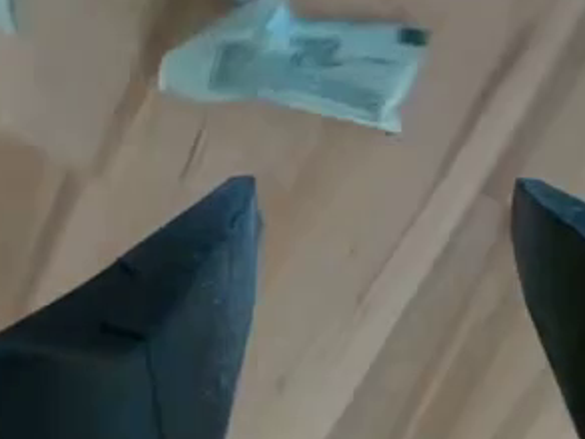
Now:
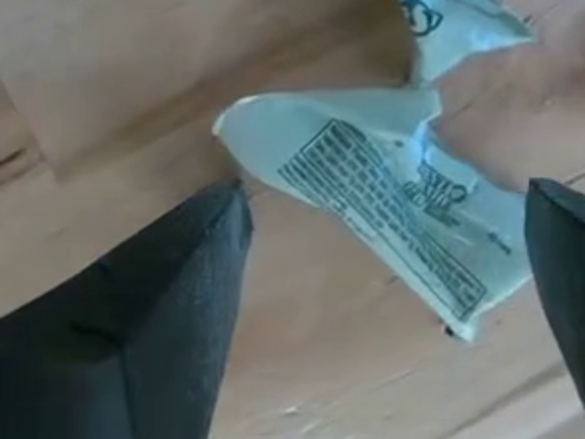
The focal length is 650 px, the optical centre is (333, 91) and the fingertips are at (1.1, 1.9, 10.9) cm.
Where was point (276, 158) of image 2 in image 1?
[203, 82]
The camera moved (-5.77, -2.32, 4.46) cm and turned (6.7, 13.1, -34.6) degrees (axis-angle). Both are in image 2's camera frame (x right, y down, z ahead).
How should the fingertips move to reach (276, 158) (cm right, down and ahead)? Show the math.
In image 1: (203, 82)
Lens distortion: small
Without the rotation = (203, 82) rotated by (-6.7, -13.1, 34.6) degrees = (56, 33)
Shift in x = 56 - 276 = -220 px
Pixels from centre = 56 - 333 = -277 px
Depth = (focal length * move right - pixels from centre * move ahead) / shift = (650 * (-5.77) - (-277) * 4.46) / (-220) = (-3750.5 - (-1235.42)) / (-220) = -2515.08 / (-220) = 11.4 cm
Right of the camera = (x - centre x) * depth / focal length = (276 - 333) * 11.4 / 650 = -1.0 cm
Down from the camera = (y - centre y) * depth / focal length = (158 - 91) * 11.4 / 650 = 1.2 cm
From the fingertips = (right, down, depth) - fingertips = (-1.0, 1.2, 11.4) - (1.1, 1.9, 10.9) = (-2.1, -0.7, 0.5) cm
Between the fingers? maybe
